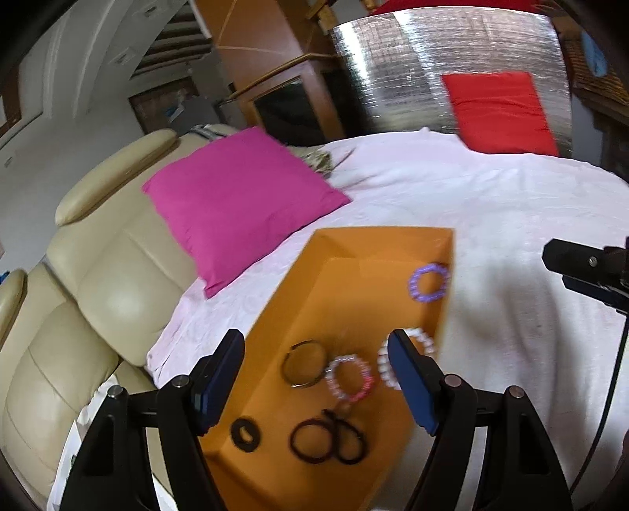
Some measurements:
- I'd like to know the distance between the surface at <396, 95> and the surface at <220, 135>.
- 30.1 inches.
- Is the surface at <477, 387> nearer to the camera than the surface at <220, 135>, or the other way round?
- The surface at <477, 387>.
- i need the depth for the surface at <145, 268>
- 18.4 inches.
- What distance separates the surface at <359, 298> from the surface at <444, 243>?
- 5.1 inches.
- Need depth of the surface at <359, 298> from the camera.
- 12.2 inches.
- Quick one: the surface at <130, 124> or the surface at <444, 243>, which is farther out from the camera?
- The surface at <130, 124>.
